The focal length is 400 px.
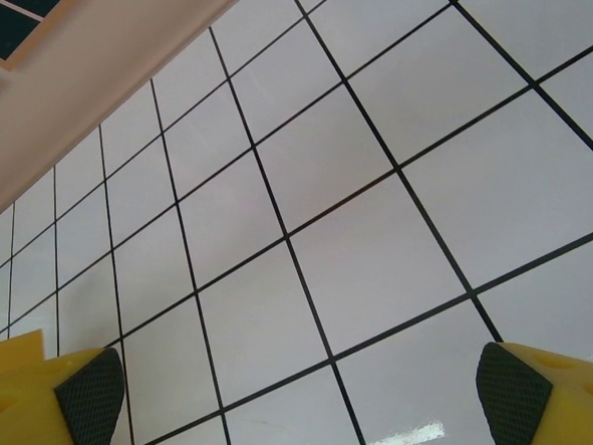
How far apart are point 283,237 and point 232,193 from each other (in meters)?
0.08

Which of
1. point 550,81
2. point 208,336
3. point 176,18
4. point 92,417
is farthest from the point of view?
point 176,18

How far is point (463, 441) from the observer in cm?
21.7

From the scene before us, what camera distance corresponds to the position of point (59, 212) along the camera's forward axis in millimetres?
509

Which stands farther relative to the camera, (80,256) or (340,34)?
(80,256)

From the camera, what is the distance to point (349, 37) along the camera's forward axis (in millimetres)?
348

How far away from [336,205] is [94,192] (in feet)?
1.08

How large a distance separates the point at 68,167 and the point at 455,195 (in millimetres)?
500

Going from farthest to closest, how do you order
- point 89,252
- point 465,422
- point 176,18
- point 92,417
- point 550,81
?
1. point 176,18
2. point 89,252
3. point 550,81
4. point 465,422
5. point 92,417

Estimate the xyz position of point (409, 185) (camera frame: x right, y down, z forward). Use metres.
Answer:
(0.079, -0.026, 0.278)

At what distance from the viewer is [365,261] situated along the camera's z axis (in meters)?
0.28

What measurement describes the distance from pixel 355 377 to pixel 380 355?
22mm

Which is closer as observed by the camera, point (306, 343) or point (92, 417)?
point (92, 417)

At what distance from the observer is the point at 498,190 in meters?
0.25

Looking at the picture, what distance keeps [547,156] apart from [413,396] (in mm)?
165

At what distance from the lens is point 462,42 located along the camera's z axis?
29.1cm

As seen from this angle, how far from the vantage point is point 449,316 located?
240 mm

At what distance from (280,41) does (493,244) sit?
28.0cm

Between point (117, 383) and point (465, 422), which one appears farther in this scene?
point (465, 422)

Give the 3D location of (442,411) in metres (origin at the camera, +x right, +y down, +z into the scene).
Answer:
(0.084, 0.108, 0.227)

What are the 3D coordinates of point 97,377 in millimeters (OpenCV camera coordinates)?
(-43, 33, 84)

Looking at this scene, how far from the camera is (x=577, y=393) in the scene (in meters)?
0.07

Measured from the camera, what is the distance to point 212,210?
0.37m
